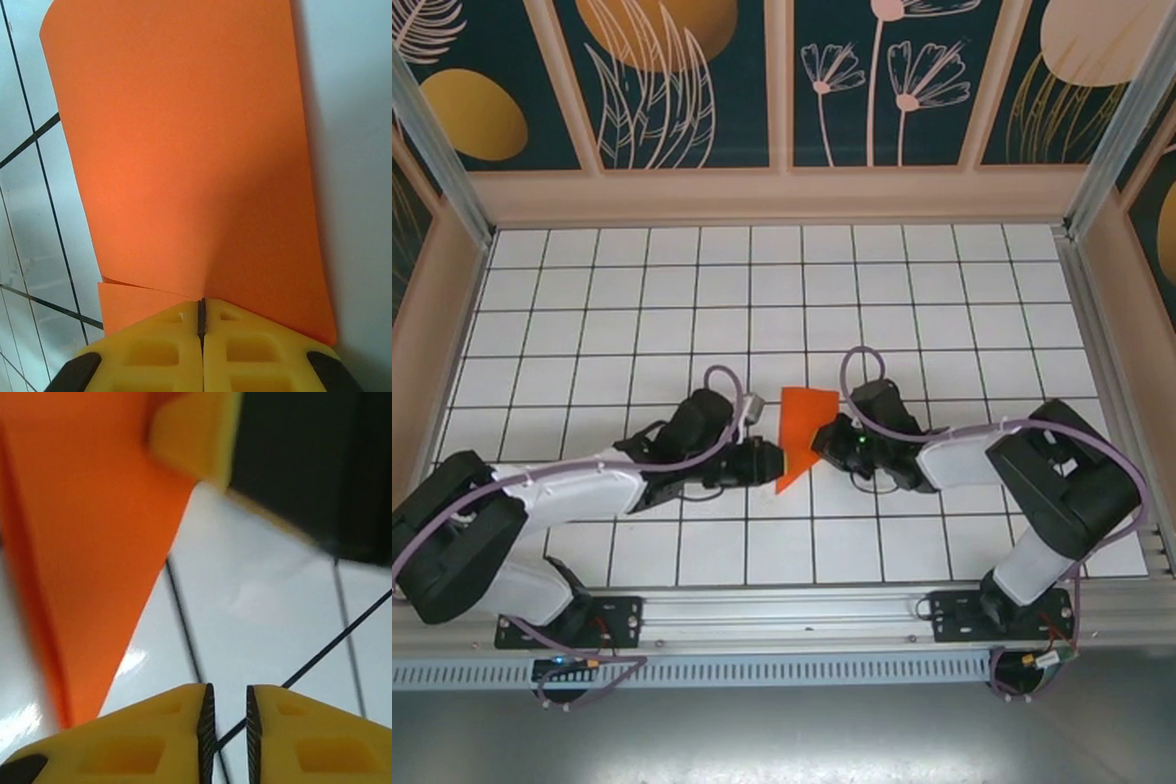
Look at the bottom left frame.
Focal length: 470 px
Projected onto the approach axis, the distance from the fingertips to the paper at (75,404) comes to 7.3 cm.
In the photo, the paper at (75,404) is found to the left of the gripper.
